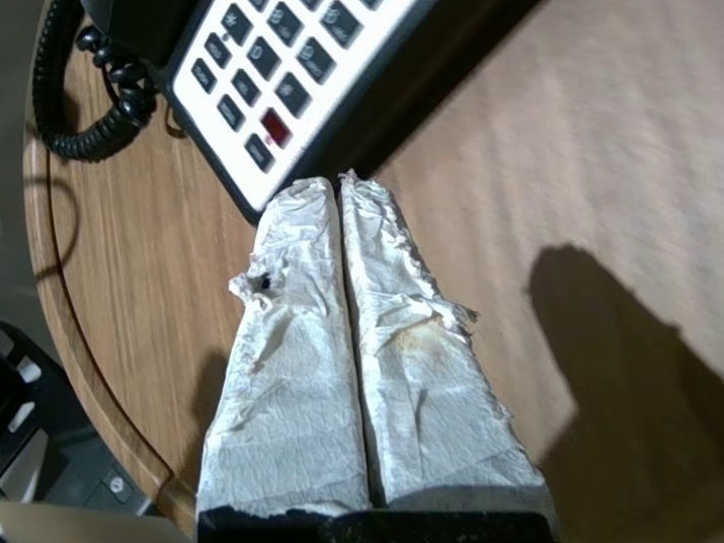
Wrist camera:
In three-dimensional space, how far apart are the grey keys near (288,23) and pixel (216,76)?
Answer: About 1.7 in apart.
In three-dimensional space, how far apart are pixel (534,155) and pixel (567,298)?
Answer: About 1.9 in apart.
In three-dimensional space, how far apart are pixel (42,379) and pixel (171,416)?
Answer: About 13.6 in apart.
In three-dimensional space, how far apart are pixel (456,226) and pixel (263,419)?
Answer: About 6.8 in apart.
Estimate depth: pixel (456,226).
Answer: I'd say 9.5 in.
How far from the camera would you say the grey keys near (288,23) is?
Answer: 8.9 in.
